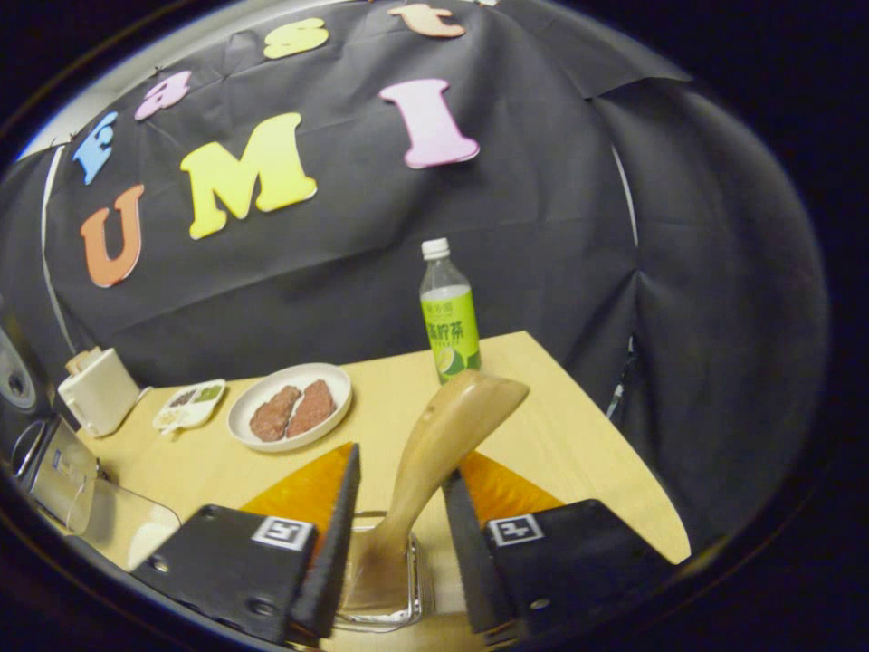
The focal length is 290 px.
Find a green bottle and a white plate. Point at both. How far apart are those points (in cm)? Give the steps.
Green bottle: pixel (447, 295), depth ≈ 31.8 cm
White plate: pixel (302, 374), depth ≈ 48.2 cm
Difference in the image plane ≈ 25.5 cm
Depth difference = 48.2 − 31.8 = 16.4 cm
Total distance = √(difference in the image plane² + depth difference²) = √(25.5² + 16.4²) = 30.3 cm
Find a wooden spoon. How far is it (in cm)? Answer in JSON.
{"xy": [479, 399], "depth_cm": 9.1}
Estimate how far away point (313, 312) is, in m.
0.64
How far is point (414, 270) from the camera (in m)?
0.60
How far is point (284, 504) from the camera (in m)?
0.08
